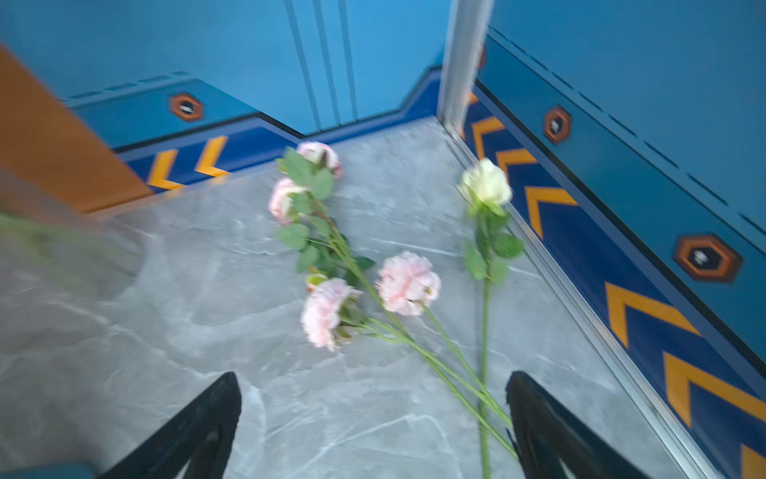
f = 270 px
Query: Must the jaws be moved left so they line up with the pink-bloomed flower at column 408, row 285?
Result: Nope
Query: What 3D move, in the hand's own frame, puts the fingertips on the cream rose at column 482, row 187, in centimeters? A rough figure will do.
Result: 16 centimeters right, 3 centimeters down, 31 centimeters forward
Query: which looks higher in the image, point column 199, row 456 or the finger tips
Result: The finger tips
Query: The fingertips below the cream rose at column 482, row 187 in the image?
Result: Yep
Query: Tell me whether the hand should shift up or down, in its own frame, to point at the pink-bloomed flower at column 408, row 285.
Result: Down
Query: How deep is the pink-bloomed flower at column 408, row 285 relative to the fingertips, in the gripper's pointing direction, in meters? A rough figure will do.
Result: 0.19 meters
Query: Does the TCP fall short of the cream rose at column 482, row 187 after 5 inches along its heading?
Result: Yep
